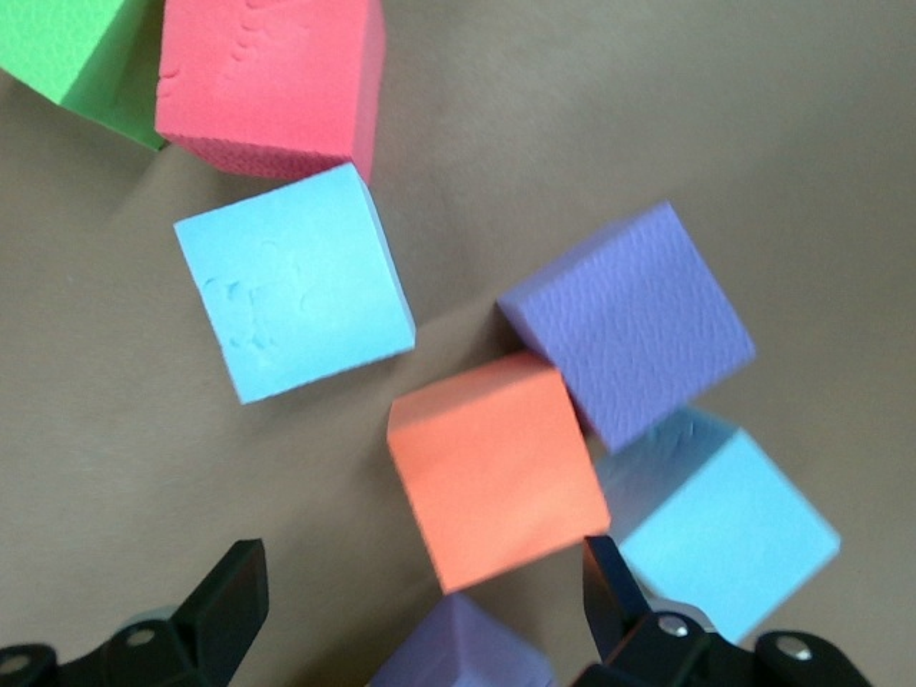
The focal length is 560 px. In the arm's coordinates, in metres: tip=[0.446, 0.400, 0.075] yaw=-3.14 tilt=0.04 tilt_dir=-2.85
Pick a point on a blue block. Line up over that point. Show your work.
Blue block: at (723, 523)
Where the gripper would land: (426, 515)
Error right in the picture: about 0.105 m
Error up in the picture: about -0.007 m
Picture right, in the arm's axes = (cos(yaw), sin(yaw)) = (cos(-3.14), sin(-3.14)) = (-1.000, -0.002)
Picture up, in the arm's axes = (-sin(yaw), cos(yaw)) = (0.002, -1.000)
Move = error right * picture right + error up * picture up = 0.105 * (-1.000, -0.002) + (-0.007) * (0.002, -1.000) = (-0.105, 0.007) m
Goal = tip + move = (0.446, 0.400) + (-0.105, 0.007) = (0.341, 0.407) m
Distance to move = sqrt((-0.105)^2 + 0.007^2) = 0.105 m
Lined up before the move (within 0.02 m)? 0.105 >= 0.02, so no
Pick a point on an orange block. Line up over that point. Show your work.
Orange block: at (494, 470)
Where the gripper would land: (426, 515)
Error right in the picture: about 0.024 m
Error up in the picture: about 0.015 m
Picture right, in the arm's axes = (cos(yaw), sin(yaw)) = (cos(-3.14), sin(-3.14)) = (-1.000, -0.002)
Picture up, in the arm's axes = (-sin(yaw), cos(yaw)) = (0.002, -1.000)
Move = error right * picture right + error up * picture up = 0.024 * (-1.000, -0.002) + 0.015 * (0.002, -1.000) = (-0.024, -0.015) m
Goal = tip + move = (0.446, 0.400) + (-0.024, -0.015) = (0.422, 0.385) m
Distance to move = sqrt((-0.024)^2 + (-0.015)^2) = 0.028 m
Lined up before the move (within 0.02 m)? 0.028 >= 0.02, so no
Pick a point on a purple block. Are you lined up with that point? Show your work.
Purple block: at (627, 322)
Where the gripper would land: (426, 515)
Error right in the picture: about 0.068 m
Error up in the picture: about 0.064 m
Picture right, in the arm's axes = (cos(yaw), sin(yaw)) = (cos(-3.14), sin(-3.14)) = (-1.000, -0.002)
Picture up, in the arm's axes = (-sin(yaw), cos(yaw)) = (0.002, -1.000)
Move = error right * picture right + error up * picture up = 0.068 * (-1.000, -0.002) + 0.064 * (0.002, -1.000) = (-0.068, -0.064) m
Goal = tip + move = (0.446, 0.400) + (-0.068, -0.064) = (0.378, 0.336) m
Distance to move = sqrt((-0.068)^2 + (-0.064)^2) = 0.093 m
Lined up (within 0.02 m)? 0.093 >= 0.02, so no
